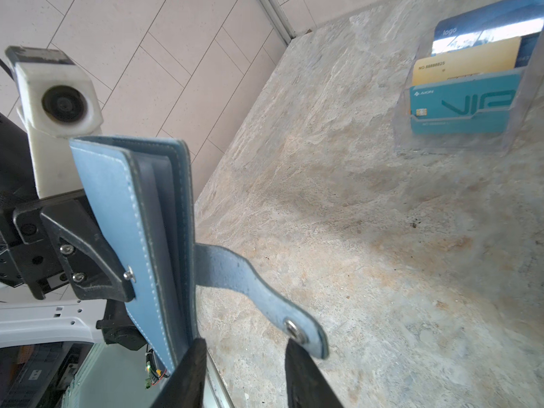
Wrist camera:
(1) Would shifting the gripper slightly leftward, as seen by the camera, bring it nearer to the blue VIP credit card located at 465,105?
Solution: no
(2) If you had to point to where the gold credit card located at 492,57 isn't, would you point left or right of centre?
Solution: left
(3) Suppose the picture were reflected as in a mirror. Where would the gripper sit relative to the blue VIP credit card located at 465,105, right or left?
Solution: right
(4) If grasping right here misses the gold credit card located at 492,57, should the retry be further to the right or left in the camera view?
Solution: right
